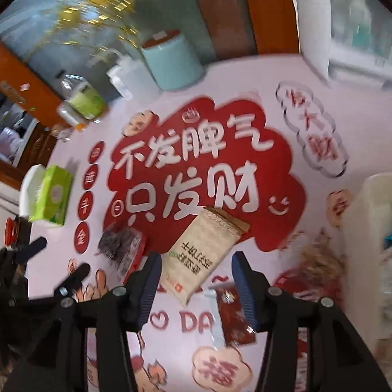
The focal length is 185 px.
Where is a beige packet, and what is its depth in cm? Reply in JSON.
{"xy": [201, 256], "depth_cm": 21.7}
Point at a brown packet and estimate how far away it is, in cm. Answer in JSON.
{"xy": [233, 316], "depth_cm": 18.1}
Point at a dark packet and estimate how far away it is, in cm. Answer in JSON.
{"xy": [123, 245], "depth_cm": 26.5}
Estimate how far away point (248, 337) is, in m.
0.178
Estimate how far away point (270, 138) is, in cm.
25.4
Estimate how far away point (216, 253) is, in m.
0.213
